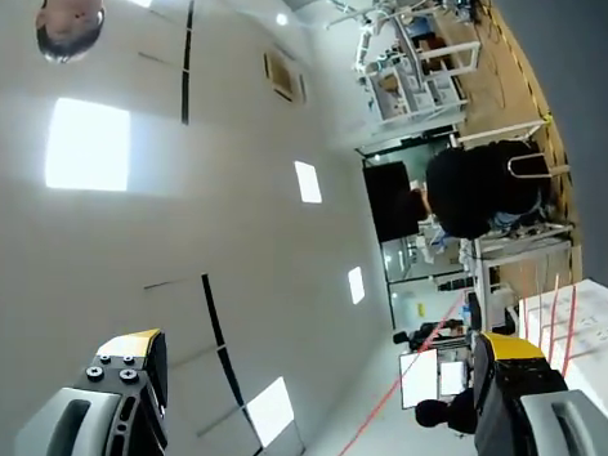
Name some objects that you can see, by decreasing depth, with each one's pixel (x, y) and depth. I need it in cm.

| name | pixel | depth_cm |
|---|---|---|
| ceiling light panel | [356, 281] | 479.8 |
| white metal workbench | [421, 98] | 390.7 |
| ceiling light panel | [307, 175] | 389.2 |
| ceiling air vent | [278, 75] | 369.6 |
| ceiling light panel | [271, 412] | 216.1 |
| computer monitor | [385, 184] | 210.5 |
| computer monitor | [417, 371] | 204.0 |
| computer monitor | [454, 375] | 194.7 |
| white metal workbench | [478, 256] | 147.5 |

